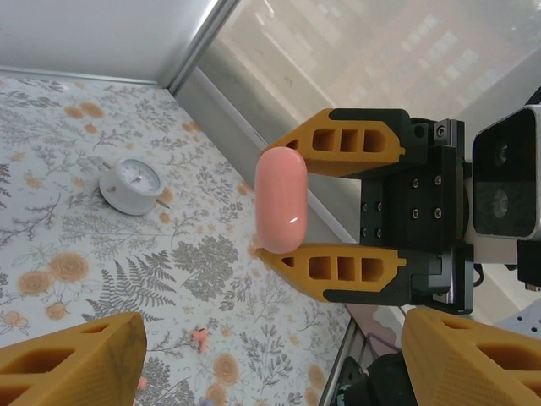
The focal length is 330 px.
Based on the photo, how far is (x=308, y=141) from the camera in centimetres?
15.5

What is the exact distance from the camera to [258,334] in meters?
0.521

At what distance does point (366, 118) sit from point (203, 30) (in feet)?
2.531

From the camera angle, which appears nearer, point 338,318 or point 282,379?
point 282,379

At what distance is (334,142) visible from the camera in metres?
0.155

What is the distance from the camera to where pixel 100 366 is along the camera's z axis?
0.236 feet

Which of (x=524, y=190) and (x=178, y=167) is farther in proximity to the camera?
(x=178, y=167)

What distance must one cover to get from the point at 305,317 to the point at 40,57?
68.5 centimetres

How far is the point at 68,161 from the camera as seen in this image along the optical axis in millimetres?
491

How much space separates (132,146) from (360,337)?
0.602m

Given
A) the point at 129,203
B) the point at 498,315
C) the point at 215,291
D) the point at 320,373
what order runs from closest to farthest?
the point at 129,203 → the point at 215,291 → the point at 320,373 → the point at 498,315

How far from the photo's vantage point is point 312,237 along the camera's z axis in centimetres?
89.3

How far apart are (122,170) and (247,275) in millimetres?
273

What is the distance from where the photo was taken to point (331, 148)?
15.7cm

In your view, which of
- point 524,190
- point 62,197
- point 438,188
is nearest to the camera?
point 524,190

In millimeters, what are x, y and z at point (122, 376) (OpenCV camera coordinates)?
(-36, 44, 83)

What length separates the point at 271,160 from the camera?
0.133m

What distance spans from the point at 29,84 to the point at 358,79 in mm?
646

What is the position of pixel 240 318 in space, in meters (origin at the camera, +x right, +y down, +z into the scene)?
(-0.041, 0.180, 0.519)

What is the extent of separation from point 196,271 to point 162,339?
12.7 centimetres

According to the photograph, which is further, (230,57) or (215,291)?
(230,57)

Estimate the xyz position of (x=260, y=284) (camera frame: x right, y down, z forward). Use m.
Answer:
(-0.011, 0.147, 0.600)

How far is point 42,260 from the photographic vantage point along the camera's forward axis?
37.8 cm
